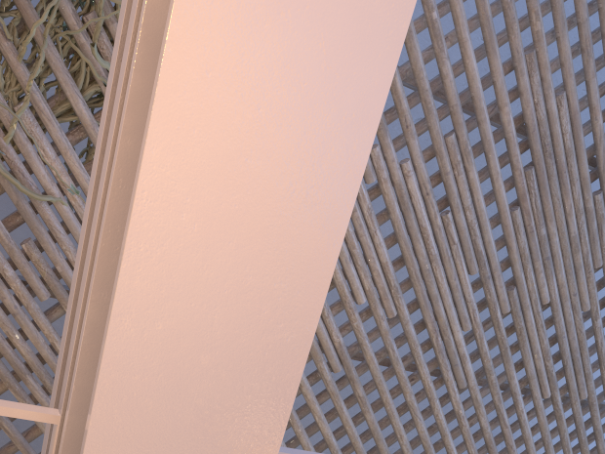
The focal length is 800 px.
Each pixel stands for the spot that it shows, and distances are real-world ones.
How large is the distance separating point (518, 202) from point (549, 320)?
1.64 ft

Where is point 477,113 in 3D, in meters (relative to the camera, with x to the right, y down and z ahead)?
(0.50, -0.29, 2.64)

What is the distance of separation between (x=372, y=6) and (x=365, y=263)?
197 centimetres

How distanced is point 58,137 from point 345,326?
102cm

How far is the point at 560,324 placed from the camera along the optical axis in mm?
2975

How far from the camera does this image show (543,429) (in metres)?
3.06

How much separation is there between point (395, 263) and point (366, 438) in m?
0.58

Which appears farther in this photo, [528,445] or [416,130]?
[528,445]

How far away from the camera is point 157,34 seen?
62cm

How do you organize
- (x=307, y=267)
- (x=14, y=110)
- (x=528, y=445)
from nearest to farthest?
(x=307, y=267) < (x=14, y=110) < (x=528, y=445)

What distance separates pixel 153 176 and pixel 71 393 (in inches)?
7.4

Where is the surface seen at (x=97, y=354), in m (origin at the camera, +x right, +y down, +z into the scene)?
(-0.16, 0.09, 0.63)

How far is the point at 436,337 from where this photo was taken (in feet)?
8.91

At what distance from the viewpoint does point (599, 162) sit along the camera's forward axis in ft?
9.55

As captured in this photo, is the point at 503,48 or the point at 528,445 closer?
the point at 528,445

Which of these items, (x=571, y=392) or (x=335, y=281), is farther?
(x=571, y=392)

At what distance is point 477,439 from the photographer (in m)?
2.98

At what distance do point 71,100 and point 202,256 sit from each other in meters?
1.61

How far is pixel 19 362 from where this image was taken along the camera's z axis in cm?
208

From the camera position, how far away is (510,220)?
9.09 ft

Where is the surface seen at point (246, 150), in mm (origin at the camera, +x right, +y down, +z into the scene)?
(-36, -44, 572)

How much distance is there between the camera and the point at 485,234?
2.74m

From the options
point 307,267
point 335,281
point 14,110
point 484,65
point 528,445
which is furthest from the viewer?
point 484,65
